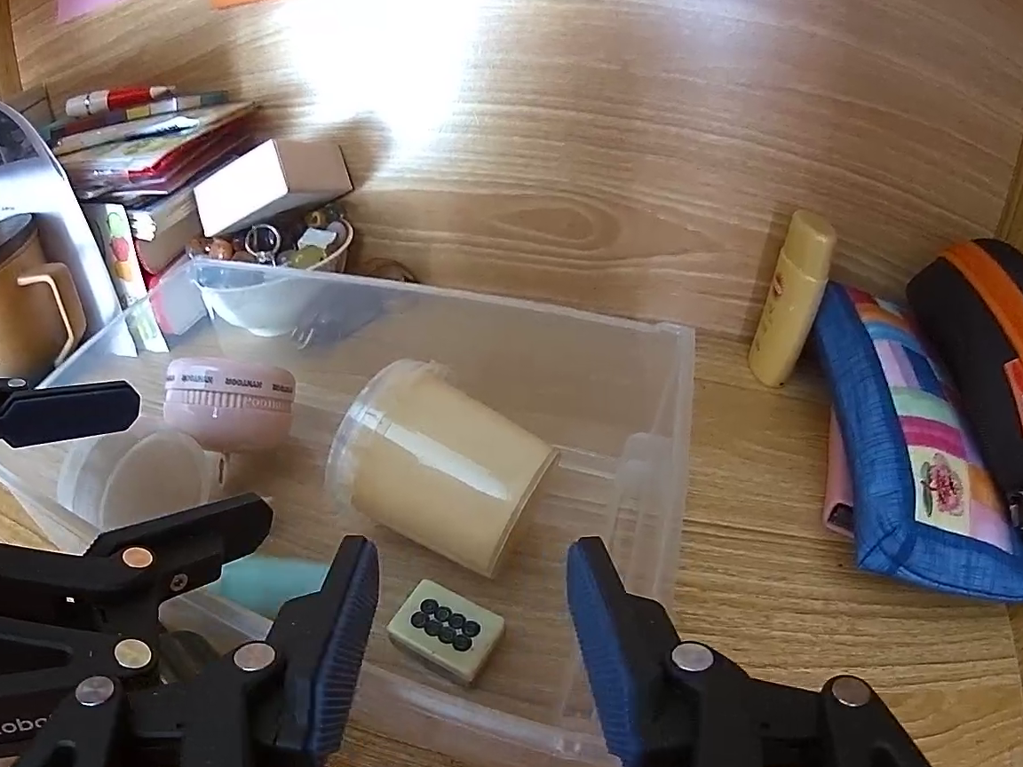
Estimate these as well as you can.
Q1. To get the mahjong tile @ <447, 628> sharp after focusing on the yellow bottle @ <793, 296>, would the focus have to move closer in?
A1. Yes.

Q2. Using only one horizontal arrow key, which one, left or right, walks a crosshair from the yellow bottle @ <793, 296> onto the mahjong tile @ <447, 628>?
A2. Left.

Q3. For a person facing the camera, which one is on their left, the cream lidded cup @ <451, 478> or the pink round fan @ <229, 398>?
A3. The cream lidded cup.

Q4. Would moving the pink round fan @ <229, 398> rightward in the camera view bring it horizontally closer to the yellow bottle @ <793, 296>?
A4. Yes.

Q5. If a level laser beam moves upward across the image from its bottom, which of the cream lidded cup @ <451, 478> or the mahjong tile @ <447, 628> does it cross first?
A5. The mahjong tile.

